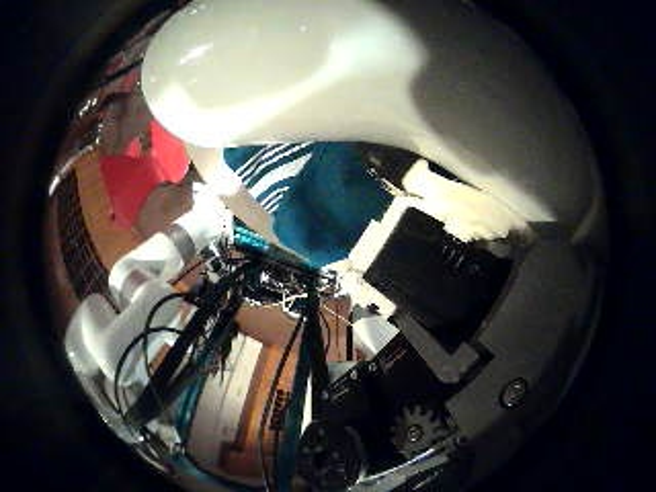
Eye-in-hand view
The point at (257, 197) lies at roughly 171 mm from the camera.
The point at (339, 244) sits 165 mm from the camera.
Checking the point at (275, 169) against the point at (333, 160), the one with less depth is the point at (333, 160).
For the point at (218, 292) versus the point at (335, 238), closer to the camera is the point at (335, 238).
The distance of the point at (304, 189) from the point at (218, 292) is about 286 mm.
